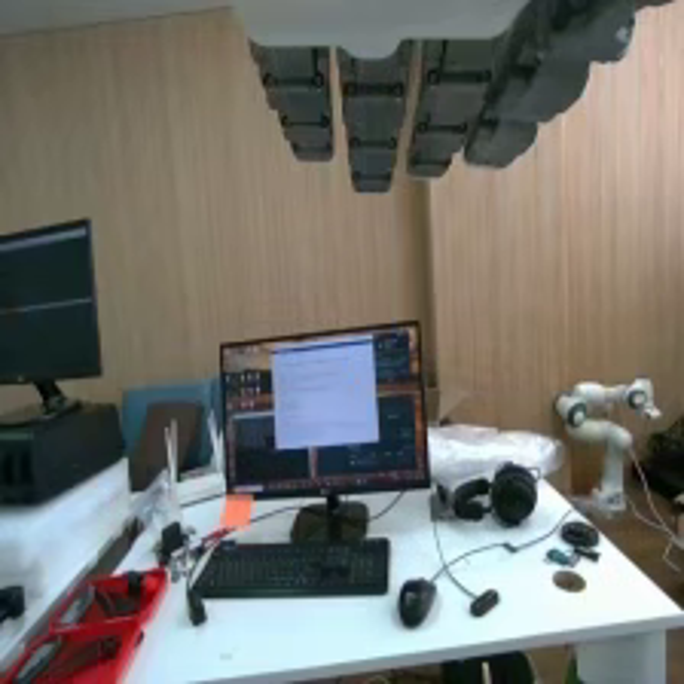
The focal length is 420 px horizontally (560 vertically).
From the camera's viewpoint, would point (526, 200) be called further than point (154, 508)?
Yes

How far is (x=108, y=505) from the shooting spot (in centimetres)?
124.9

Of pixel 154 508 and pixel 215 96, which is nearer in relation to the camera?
pixel 154 508

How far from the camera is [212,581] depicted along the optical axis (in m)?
0.94

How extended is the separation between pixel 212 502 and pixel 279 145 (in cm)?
195.8

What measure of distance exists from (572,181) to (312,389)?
7.649 ft

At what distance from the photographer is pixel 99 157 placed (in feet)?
9.04

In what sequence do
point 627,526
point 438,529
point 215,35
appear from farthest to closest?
point 215,35 → point 627,526 → point 438,529

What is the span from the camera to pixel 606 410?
2.71 metres

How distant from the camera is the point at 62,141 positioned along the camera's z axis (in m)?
2.75

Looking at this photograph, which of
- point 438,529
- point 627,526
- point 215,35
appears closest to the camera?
point 438,529

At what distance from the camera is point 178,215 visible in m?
2.77

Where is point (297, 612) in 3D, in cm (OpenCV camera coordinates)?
(-10.0, 41.8, 85.0)

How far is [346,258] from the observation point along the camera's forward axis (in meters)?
2.79

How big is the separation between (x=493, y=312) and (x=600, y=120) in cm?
116.2

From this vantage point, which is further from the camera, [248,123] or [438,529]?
[248,123]

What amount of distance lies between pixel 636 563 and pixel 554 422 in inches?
28.28

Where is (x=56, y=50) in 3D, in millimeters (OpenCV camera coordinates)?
(-1898, -1432, 2717)

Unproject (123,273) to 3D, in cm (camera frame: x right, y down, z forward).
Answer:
(-149.0, -33.9, 278.2)

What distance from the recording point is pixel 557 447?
1198mm

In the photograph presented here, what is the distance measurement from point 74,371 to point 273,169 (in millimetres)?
1882

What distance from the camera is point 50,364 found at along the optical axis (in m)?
1.14

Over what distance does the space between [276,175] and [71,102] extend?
139.9cm
